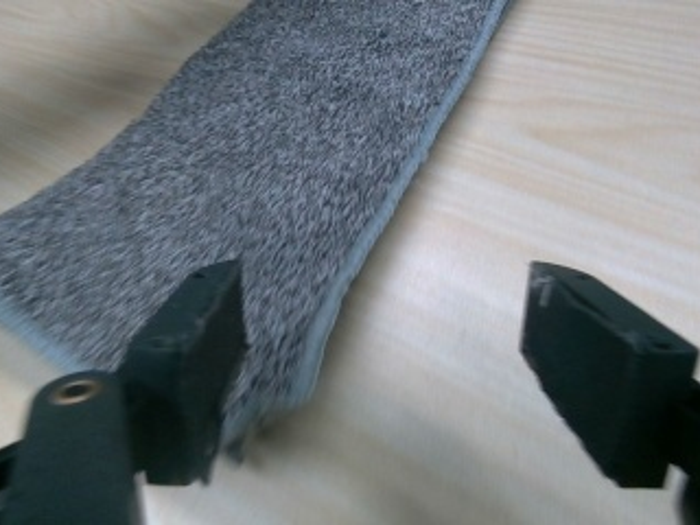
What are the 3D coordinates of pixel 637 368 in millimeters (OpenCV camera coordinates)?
(40, 15, 67)

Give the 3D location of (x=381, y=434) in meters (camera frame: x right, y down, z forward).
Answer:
(0.009, 0.048, 0.134)

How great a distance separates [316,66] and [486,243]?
0.12m

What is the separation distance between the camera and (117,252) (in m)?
0.17

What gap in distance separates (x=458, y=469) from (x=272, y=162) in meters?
0.13

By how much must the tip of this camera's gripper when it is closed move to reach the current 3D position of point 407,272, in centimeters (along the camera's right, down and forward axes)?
(1.3, -0.3, 5.0)

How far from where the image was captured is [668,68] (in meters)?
0.20

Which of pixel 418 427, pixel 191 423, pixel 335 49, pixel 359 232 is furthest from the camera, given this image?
pixel 335 49

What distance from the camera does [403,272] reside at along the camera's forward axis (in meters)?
0.16

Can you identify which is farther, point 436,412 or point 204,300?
point 436,412

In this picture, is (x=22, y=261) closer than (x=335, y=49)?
Yes

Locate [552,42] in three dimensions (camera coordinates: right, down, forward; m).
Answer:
(0.096, -0.104, 0.226)

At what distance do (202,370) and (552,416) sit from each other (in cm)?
9.9

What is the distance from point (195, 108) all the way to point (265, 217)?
0.271 feet

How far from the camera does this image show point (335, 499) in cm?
12.5

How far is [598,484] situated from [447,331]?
55 millimetres

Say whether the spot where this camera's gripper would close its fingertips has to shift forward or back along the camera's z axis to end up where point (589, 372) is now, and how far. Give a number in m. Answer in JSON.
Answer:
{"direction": "back", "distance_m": 0.035}

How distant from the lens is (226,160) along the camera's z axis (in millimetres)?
196

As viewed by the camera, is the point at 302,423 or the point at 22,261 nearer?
the point at 302,423

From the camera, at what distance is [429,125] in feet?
0.62

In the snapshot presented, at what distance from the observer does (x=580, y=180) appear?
0.18 metres

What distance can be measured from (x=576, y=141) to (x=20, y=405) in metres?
0.22

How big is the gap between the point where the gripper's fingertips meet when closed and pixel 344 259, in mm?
46

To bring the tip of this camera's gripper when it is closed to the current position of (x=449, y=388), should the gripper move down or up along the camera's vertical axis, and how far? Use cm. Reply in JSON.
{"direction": "down", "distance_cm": 3.0}

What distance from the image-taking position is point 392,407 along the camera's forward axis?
0.450ft

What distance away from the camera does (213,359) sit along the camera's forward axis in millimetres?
79

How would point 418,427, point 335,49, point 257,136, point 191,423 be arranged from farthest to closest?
1. point 335,49
2. point 257,136
3. point 418,427
4. point 191,423
